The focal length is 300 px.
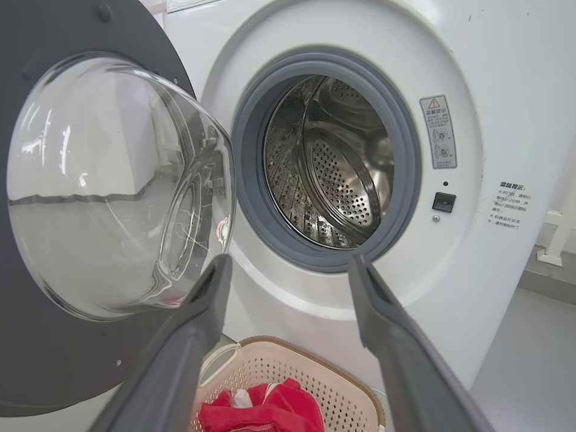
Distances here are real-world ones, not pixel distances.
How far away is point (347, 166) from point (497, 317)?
49.1 cm

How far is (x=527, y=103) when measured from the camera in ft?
0.866

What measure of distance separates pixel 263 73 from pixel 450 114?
262 millimetres

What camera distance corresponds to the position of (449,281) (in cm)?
35.4

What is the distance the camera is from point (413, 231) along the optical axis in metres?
0.381

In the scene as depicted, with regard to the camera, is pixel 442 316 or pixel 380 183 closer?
pixel 442 316

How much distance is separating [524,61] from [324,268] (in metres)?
0.353

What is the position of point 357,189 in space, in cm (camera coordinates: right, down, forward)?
(17.8, -7.0, 76.3)

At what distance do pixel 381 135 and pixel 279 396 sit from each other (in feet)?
1.867

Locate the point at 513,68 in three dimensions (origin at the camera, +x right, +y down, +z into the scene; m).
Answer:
(0.204, -0.133, 0.261)

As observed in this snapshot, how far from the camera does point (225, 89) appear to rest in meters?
0.483

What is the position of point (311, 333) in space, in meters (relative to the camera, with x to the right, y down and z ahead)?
(0.041, 0.209, 0.524)

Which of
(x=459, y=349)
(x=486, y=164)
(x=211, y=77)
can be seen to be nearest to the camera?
(x=486, y=164)

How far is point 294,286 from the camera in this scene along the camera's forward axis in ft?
1.774

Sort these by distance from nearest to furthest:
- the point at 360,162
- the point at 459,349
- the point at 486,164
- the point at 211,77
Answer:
the point at 486,164 → the point at 459,349 → the point at 211,77 → the point at 360,162

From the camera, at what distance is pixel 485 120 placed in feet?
0.940

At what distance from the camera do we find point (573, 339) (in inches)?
29.72

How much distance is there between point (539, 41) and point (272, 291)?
0.493 meters

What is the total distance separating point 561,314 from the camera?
843 millimetres

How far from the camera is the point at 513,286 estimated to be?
31.5cm

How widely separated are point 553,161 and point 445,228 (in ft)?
0.407

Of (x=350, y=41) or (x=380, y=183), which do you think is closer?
(x=350, y=41)

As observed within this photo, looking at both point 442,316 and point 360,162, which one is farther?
point 360,162
